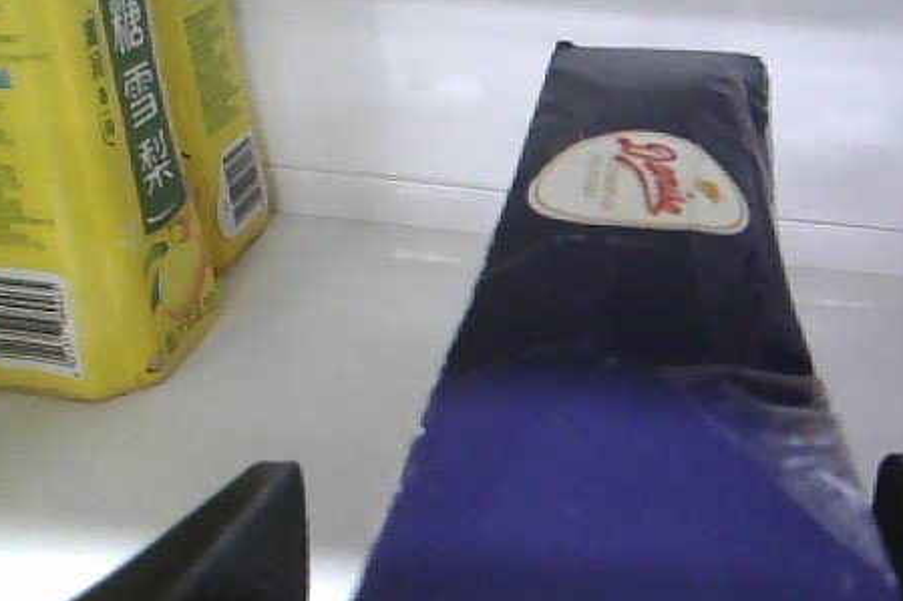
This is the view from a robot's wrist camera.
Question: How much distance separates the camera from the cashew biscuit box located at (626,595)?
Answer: 71 mm.

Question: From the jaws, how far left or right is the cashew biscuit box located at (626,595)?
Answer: Right: 2 mm.

